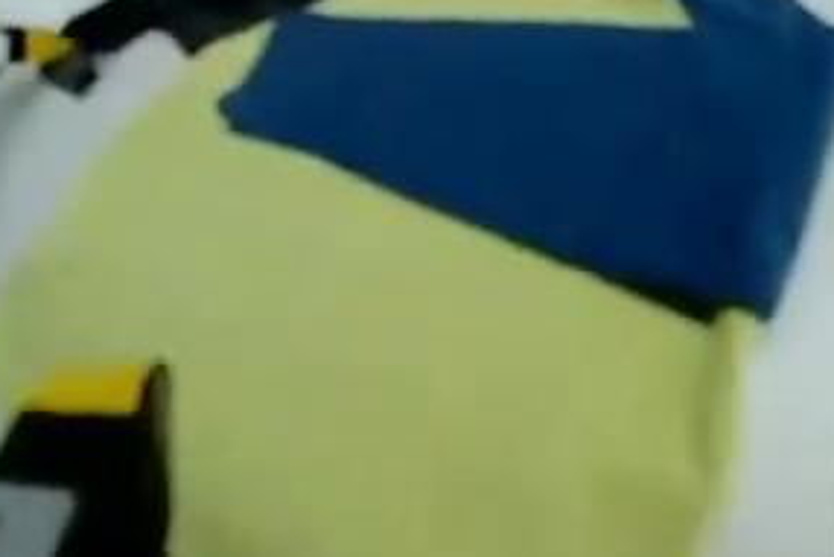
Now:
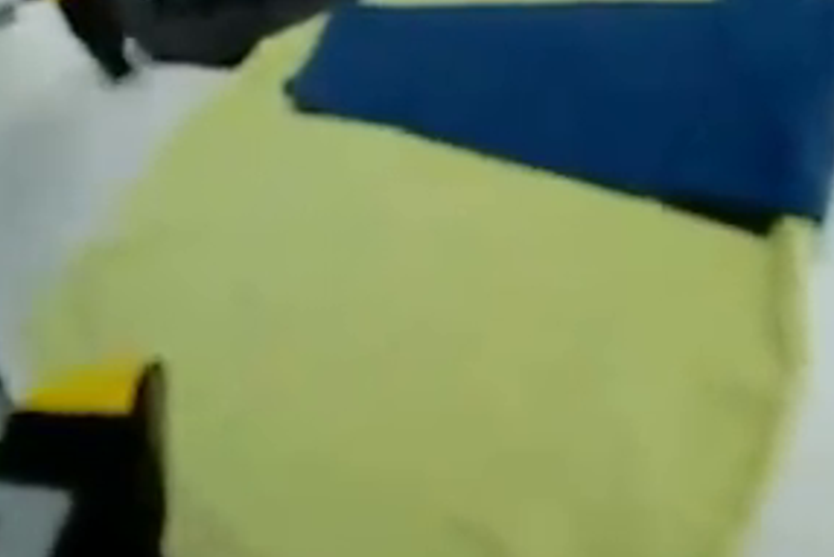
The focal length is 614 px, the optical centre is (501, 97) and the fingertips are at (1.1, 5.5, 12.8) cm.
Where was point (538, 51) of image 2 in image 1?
[483, 79]
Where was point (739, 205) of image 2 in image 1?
[680, 287]
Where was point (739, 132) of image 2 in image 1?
[691, 195]
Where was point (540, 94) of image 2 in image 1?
[480, 132]
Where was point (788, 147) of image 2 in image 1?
[745, 218]
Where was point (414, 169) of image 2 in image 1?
[340, 208]
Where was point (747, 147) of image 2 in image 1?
[699, 214]
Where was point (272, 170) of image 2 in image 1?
[199, 196]
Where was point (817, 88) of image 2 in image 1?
[788, 147]
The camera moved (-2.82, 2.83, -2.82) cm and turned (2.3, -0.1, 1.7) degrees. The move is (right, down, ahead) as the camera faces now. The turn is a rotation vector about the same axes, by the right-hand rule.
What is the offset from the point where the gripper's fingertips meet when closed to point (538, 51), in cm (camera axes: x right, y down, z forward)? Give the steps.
In image 1: (483, 79)
Lens distortion: small
Without the rotation = (483, 79) rotated by (-2.3, 0.1, -1.7) degrees = (484, 104)
Parallax in x = 484 - 538 = -54 px
Pixels from centre = 484 - 501 = -17 px
Depth = (focal length · move right - pixels from centre · move ahead) / parallax = (614 · (-2.82) - (-17) · (-2.82)) / (-54) = (-1731.48 - 47.94) / (-54) = -1779.42 / (-54) = 33.0 cm
Right of the camera = (x - centre x) · depth / focal length = (538 - 501) · 33.0 / 614 = 2.0 cm
Down from the camera = (y - centre y) · depth / focal length = (51 - 97) · 33.0 / 614 = -2.5 cm
Offset = (right, down, depth) - fingertips = (2.0, -2.5, 33.0) - (1.1, 5.5, 12.8) = (0.9, -8.0, 20.2) cm
Would closing now pinch that exact spot? no
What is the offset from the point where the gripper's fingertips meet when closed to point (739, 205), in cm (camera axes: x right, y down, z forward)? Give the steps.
In image 1: (680, 287)
Lens distortion: significant, but it mostly cancels in the depth
Without the rotation = (680, 287) rotated by (-2.3, 0.1, -1.7) degrees = (690, 309)
Parallax in y = 309 - 205 = 104 px
Pixels from centre = 309 - 97 = 212 px
Depth = (focal length · move down - pixels from centre · move ahead) / parallax = (614 · 2.83 - 212 · (-2.82)) / 104 = (1737.62 - (-597.84)) / 104 = 2335.46 / 104 = 22.5 cm
Right of the camera ≈ 9.3 cm
Down from the camera ≈ 4.2 cm
Offset = (right, down, depth) - fingertips = (9.3, 4.2, 22.5) - (1.1, 5.5, 12.8) = (8.2, -1.3, 9.7) cm
Would closing now pinch that exact spot? no
